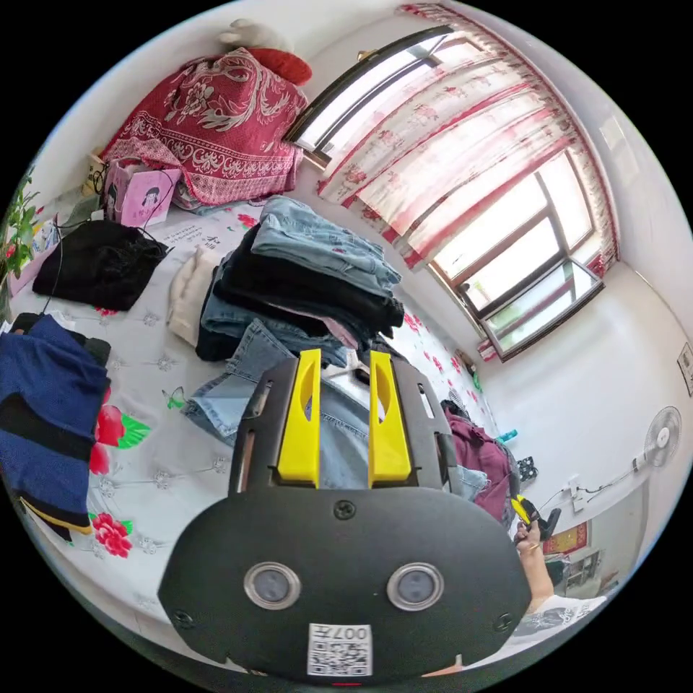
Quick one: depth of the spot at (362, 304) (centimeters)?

40 centimeters

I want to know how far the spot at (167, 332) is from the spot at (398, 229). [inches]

60 inches

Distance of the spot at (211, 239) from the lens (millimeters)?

588 millimeters

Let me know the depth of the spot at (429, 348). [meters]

1.48 meters

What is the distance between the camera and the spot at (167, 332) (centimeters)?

35 centimeters

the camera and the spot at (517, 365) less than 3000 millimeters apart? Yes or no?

yes

